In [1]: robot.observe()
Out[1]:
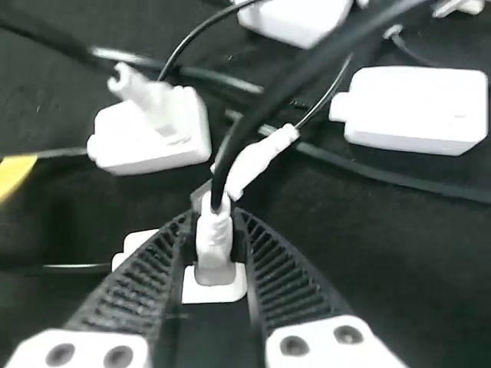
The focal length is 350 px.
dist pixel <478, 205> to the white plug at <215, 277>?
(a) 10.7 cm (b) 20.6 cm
(a)
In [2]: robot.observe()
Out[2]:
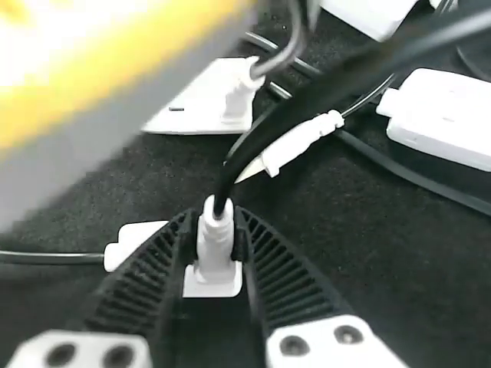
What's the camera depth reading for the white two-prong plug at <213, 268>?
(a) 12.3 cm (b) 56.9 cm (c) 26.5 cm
(a)
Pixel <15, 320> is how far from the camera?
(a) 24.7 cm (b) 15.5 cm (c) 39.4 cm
(b)
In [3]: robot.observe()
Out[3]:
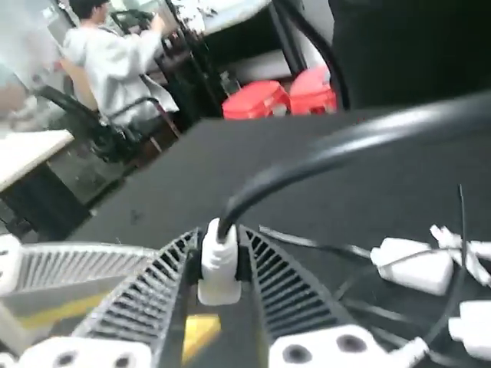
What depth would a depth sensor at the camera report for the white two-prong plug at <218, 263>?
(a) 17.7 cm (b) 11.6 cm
(b)
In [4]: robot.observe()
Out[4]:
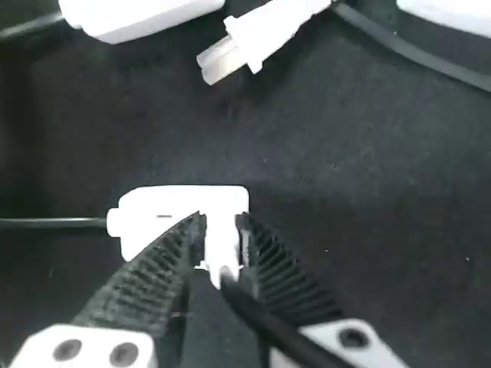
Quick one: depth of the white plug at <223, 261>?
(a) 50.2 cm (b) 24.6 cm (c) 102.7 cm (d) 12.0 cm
(d)
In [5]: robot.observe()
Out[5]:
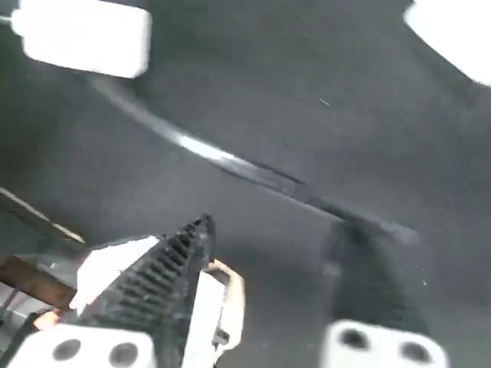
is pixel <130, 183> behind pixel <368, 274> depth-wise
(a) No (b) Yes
(b)
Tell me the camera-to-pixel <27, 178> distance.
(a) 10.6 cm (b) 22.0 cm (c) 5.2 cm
(b)
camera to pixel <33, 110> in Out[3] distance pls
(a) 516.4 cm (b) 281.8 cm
(b)
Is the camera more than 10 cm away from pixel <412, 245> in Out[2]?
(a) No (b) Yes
(b)
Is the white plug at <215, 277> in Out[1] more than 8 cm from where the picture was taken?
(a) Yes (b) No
(a)
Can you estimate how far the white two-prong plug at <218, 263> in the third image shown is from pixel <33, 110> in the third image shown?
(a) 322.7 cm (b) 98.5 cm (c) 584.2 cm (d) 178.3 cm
(a)
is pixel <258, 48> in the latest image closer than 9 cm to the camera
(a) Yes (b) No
(b)
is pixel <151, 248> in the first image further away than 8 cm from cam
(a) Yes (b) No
(a)
